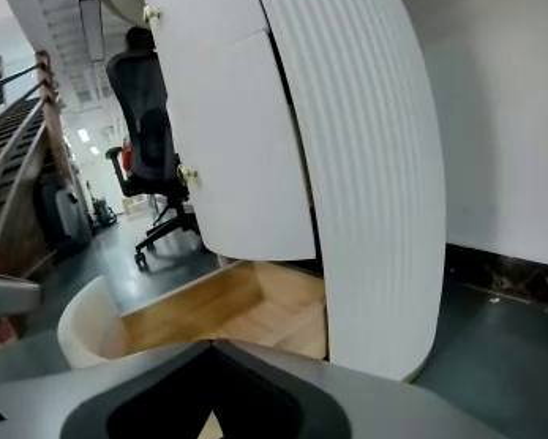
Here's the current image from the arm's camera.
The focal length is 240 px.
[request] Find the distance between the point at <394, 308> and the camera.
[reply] In camera coordinates, the point at <394, 308> has a depth of 262 mm.
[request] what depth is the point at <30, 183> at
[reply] From the lens, the point at <30, 183> is about 1309 mm away.
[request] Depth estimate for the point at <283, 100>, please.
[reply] From the viewpoint of this photo, the point at <283, 100> is 198 mm away.
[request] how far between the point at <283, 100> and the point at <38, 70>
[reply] The point at <283, 100> and the point at <38, 70> are 3688 mm apart.
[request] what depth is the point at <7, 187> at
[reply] The camera depth at the point at <7, 187> is 955 mm.
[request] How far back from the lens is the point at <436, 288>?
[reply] As far as I can tell, the point at <436, 288> is 295 mm from the camera.
